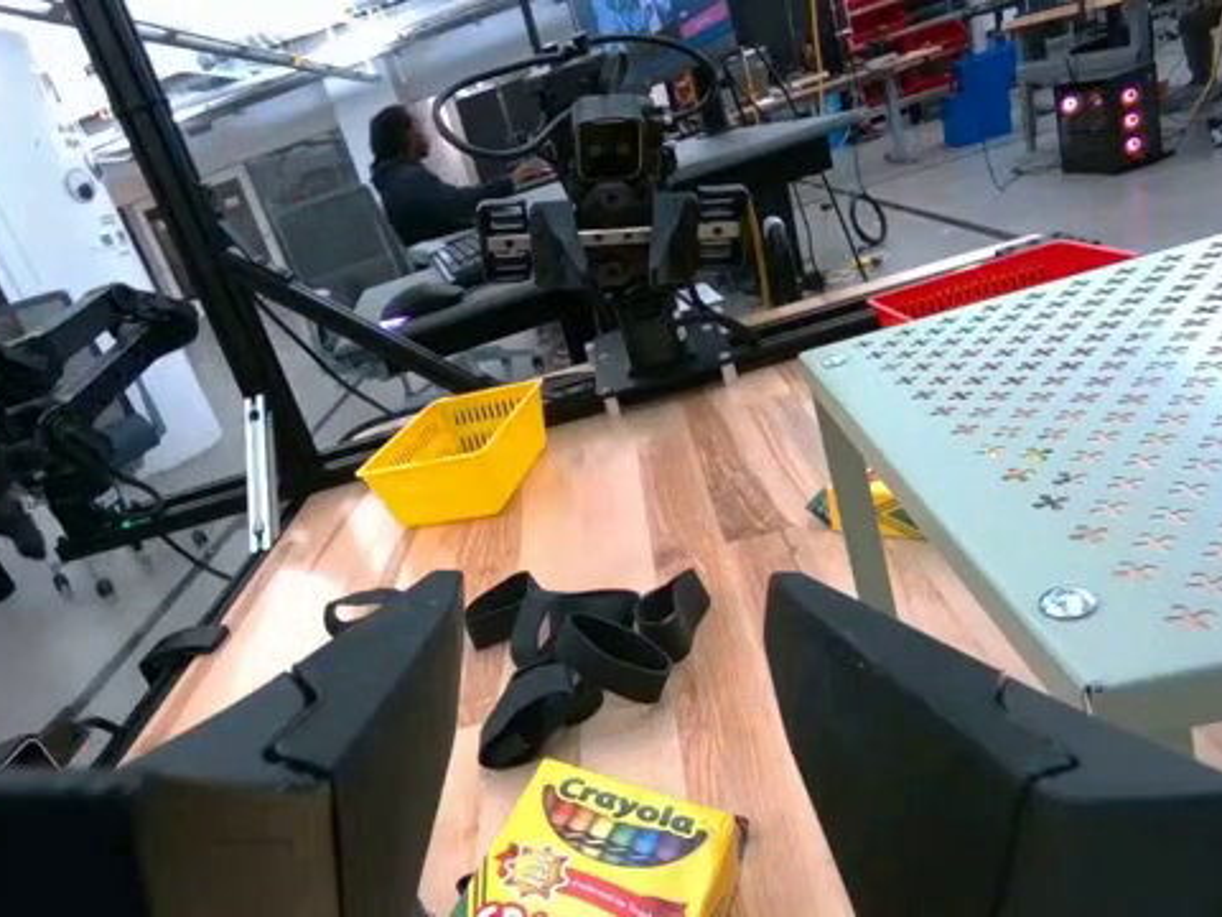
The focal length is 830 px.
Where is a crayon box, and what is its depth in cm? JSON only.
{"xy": [607, 849], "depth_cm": 26.7}
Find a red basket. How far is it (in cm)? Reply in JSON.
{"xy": [1009, 268], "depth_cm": 62.5}
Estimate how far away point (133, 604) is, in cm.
307.0
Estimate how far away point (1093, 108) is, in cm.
408.8
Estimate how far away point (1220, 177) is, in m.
3.59
